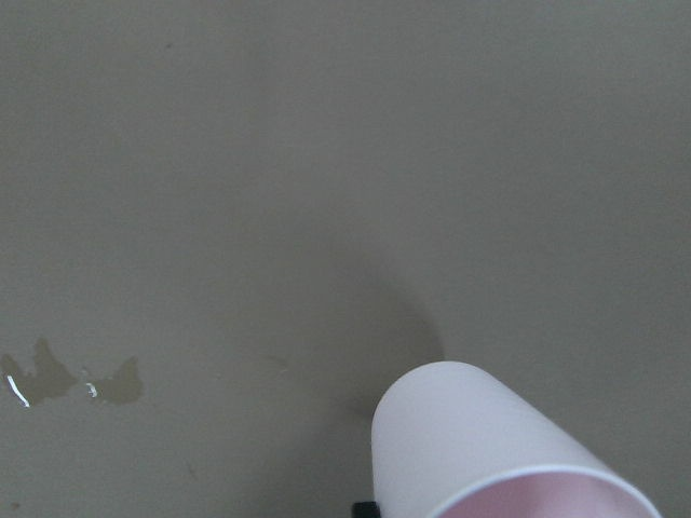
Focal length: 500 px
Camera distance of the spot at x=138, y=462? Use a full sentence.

The estimated depth of the spot at x=138, y=462 from the camera is 0.226 m.

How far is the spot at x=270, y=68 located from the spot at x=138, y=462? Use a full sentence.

As the crow flies, the spot at x=270, y=68 to the spot at x=138, y=462 is 0.183 m.

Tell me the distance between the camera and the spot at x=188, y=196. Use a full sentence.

From where the picture was taken, the spot at x=188, y=196 is about 0.215 m away.

